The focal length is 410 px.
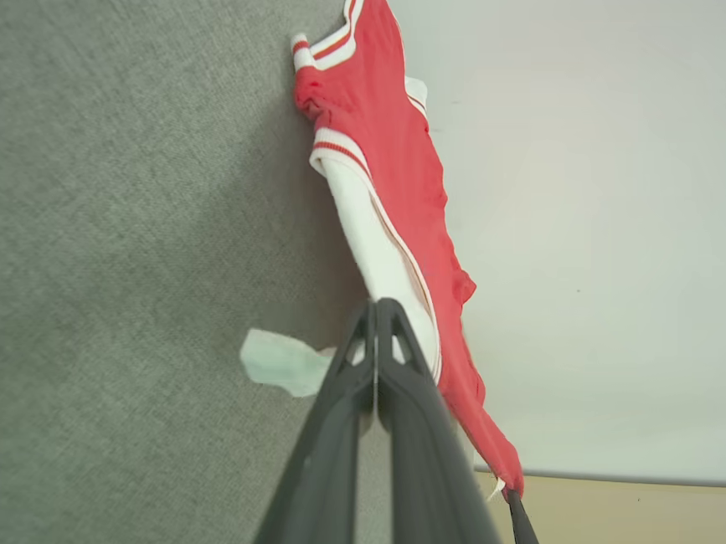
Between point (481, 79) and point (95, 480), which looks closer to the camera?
point (95, 480)

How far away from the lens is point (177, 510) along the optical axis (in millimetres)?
150

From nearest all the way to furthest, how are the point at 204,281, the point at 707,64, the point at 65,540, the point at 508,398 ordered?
the point at 65,540 < the point at 204,281 < the point at 707,64 < the point at 508,398

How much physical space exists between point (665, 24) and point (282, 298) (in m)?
0.59

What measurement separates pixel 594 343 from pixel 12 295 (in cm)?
92.9

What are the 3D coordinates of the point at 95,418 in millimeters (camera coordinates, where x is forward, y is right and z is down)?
(125, -85, 46)

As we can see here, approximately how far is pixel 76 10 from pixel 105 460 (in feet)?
0.46

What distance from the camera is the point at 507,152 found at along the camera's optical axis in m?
0.63

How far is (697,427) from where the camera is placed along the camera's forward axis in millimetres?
846

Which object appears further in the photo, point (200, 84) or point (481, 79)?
point (481, 79)

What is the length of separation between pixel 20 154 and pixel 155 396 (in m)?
0.08

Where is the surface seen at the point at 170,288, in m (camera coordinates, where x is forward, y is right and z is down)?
(0.148, -0.070, 0.006)

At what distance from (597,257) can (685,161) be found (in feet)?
0.64

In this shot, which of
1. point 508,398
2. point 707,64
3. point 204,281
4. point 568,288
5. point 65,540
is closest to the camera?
point 65,540

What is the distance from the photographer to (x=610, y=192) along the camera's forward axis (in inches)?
24.97

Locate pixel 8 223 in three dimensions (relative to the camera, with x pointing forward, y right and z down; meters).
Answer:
(0.107, -0.094, -0.013)

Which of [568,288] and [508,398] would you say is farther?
[508,398]

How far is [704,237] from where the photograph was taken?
629 millimetres

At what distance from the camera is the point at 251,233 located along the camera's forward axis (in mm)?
184

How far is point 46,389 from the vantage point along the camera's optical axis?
0.373ft

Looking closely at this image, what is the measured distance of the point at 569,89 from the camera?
555mm

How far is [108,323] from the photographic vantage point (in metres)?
0.13

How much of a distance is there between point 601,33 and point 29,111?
610mm
